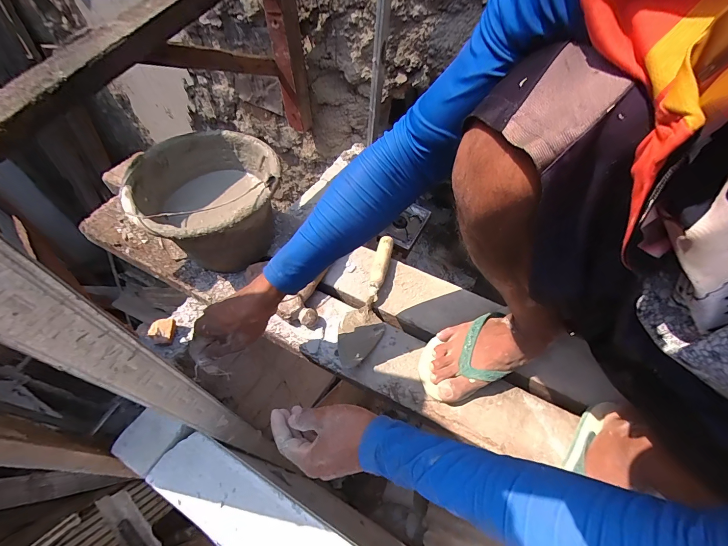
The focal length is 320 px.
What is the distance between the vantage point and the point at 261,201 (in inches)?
19.55

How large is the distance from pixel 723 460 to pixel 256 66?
1.04 metres

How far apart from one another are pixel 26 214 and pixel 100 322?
2745 mm

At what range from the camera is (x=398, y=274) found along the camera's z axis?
63.6 centimetres

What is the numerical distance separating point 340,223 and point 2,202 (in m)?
2.67

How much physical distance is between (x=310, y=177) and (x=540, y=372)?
100.4 centimetres

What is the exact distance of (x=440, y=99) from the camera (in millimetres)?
286

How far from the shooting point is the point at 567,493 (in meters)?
0.24

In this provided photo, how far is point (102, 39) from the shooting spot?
468 mm

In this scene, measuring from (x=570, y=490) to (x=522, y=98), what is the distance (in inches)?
11.08

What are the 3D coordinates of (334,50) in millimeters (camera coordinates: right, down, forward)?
(-76, -560, 804)

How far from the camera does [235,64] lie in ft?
2.45

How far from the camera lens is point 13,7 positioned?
4.207 feet

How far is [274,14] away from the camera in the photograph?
742 mm

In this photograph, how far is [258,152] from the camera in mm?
583

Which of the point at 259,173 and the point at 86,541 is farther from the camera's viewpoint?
the point at 86,541

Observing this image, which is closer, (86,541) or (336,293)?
(336,293)

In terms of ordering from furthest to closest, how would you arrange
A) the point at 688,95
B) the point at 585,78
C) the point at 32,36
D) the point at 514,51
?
the point at 32,36 → the point at 514,51 → the point at 585,78 → the point at 688,95

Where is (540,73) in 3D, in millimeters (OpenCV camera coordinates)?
(108, -122, 195)

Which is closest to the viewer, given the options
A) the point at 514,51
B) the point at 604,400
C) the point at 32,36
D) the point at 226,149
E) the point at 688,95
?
the point at 688,95

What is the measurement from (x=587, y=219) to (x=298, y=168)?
3.762 ft

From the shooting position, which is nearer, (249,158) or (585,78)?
(585,78)

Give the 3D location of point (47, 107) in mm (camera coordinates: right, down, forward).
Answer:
(-434, -228, 438)
